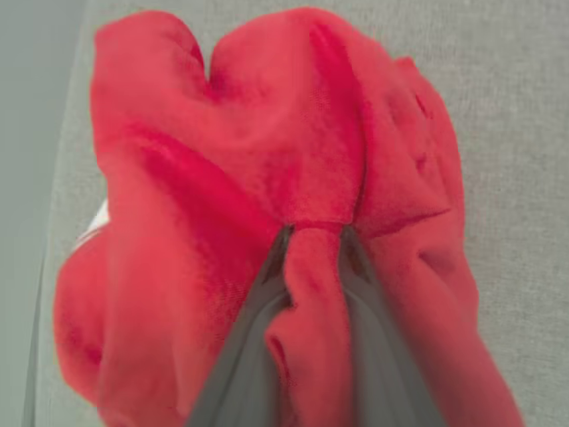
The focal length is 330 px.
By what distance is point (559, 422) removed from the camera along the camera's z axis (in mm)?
142

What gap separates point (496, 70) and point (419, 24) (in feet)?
0.160

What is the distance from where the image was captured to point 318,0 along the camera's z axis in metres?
0.179

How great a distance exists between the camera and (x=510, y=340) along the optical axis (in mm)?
148

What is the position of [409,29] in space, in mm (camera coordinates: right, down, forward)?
(68, -101, 168)

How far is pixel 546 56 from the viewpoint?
150mm

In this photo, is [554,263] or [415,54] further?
[415,54]

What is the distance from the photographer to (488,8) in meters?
0.160

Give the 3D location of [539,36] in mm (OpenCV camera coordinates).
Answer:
(136, -95, 152)

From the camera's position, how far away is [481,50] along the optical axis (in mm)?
158

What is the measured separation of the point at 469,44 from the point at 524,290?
0.133 metres

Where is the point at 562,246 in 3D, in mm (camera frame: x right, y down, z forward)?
(139, 17, 143)

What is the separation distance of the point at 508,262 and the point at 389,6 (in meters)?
0.153

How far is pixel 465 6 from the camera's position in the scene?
0.533 ft

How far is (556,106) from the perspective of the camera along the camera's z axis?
14.7 cm

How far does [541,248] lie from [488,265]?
2.8cm

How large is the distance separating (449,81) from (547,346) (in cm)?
14.6

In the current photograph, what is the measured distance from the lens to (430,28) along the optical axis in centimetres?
16.5
